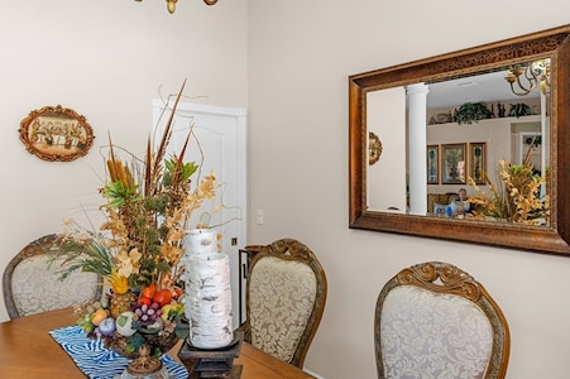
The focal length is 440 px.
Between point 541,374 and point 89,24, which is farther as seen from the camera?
point 89,24

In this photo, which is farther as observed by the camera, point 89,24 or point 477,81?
point 89,24

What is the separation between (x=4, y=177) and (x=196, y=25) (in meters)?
1.86

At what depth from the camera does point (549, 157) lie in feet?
6.93

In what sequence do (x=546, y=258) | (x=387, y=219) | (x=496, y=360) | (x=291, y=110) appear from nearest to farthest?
(x=496, y=360), (x=546, y=258), (x=387, y=219), (x=291, y=110)

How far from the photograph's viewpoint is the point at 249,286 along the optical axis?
240 centimetres

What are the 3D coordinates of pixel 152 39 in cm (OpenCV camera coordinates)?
(-102, -115, 325)

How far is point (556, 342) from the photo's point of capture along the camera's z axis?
83.3 inches

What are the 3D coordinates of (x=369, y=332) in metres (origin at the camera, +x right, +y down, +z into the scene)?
(0.52, 0.90, 2.85)

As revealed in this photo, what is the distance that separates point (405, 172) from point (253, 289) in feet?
3.72

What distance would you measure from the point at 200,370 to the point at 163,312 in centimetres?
29

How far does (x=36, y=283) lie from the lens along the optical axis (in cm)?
226

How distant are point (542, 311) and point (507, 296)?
0.51 ft

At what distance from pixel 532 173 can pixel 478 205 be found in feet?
0.98

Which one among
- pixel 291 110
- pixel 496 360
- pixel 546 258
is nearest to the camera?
pixel 496 360

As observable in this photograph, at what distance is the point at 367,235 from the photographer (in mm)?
2873

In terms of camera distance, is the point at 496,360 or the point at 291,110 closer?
the point at 496,360

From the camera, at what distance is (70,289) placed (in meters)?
2.35

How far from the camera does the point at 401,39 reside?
8.80 feet

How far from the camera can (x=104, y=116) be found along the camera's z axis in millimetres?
3012

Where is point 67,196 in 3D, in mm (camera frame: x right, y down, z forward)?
(-1482, 47, 2861)

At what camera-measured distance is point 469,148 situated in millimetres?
2420

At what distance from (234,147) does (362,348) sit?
1.88 m
